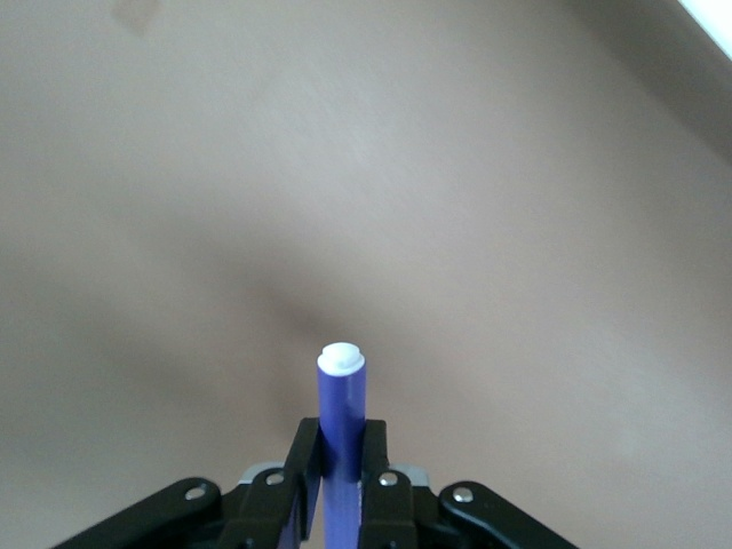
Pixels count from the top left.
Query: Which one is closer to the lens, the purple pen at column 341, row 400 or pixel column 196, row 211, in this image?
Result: the purple pen at column 341, row 400
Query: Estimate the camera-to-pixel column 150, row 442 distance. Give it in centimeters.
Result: 36.5 centimetres
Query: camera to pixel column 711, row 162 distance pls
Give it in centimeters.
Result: 36.5 centimetres
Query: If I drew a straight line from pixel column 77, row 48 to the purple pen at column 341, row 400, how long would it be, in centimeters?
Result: 32.4 centimetres
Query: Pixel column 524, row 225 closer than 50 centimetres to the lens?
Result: yes
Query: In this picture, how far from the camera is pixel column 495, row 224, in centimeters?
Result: 35.9 centimetres
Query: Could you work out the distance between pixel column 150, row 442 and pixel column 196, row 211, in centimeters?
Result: 19.6 centimetres
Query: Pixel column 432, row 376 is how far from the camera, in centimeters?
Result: 37.8 centimetres
